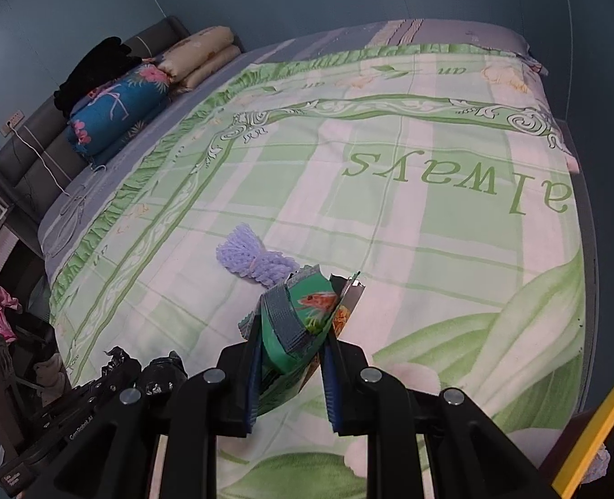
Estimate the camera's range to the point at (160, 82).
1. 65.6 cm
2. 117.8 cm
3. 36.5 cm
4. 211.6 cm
2.
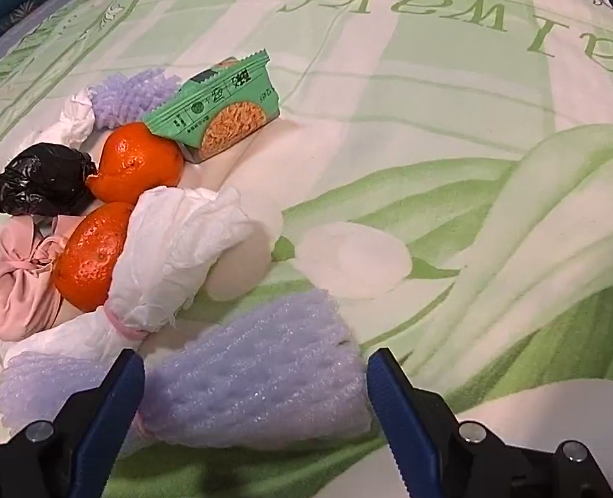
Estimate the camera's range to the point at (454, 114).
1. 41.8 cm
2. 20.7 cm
2.
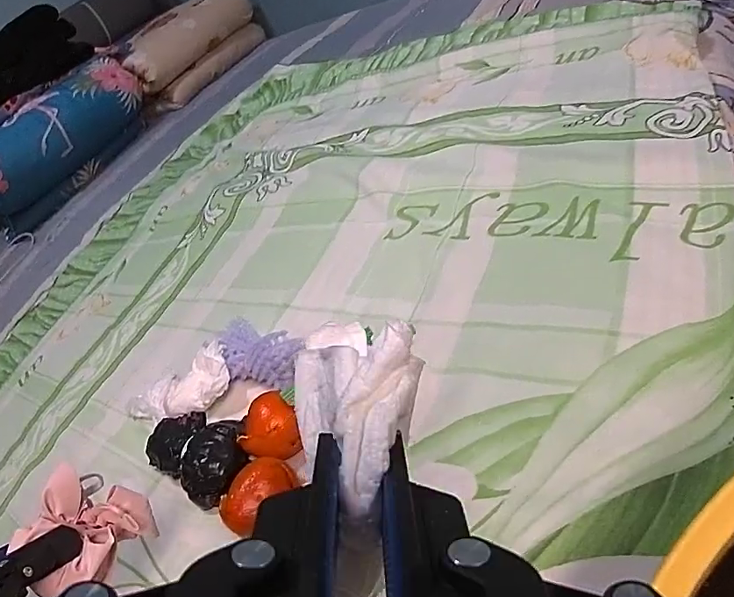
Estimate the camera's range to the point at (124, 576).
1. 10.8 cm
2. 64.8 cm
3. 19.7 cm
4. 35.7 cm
4.
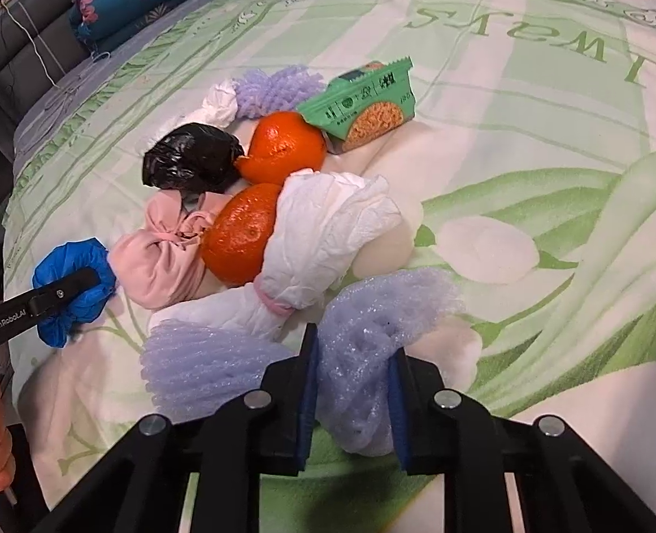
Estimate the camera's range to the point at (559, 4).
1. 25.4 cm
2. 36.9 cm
1.
